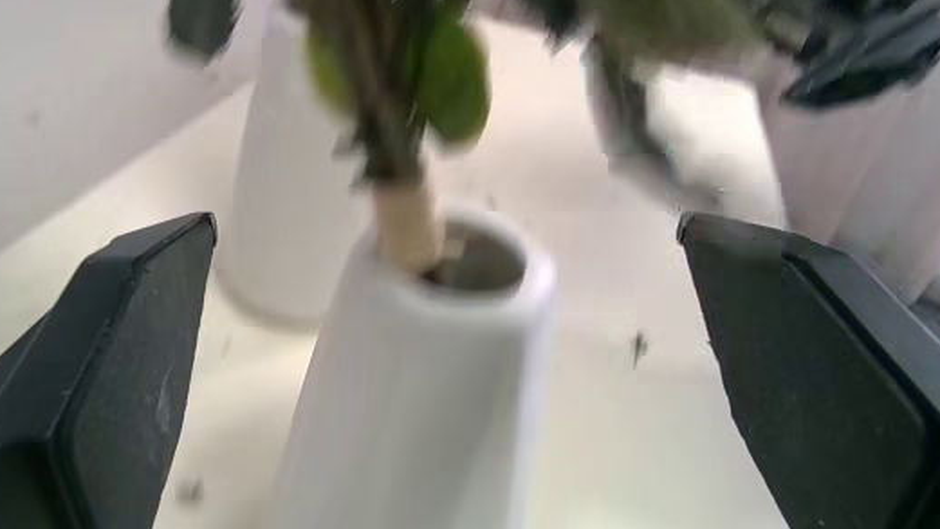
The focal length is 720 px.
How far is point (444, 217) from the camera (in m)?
0.160
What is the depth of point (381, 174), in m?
0.127
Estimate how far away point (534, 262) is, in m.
0.146
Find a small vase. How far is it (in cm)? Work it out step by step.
Position in the image: (403, 479)
Endpoints: (302, 396), (534, 433)
Apparent span = √((534 - 302)² + (433 - 396)²) = 235 px
True span ≈ 5.2 cm
Distance from the camera = focal length · true span / apparent span = 720 · 5.2 / 235 = 15.9 cm
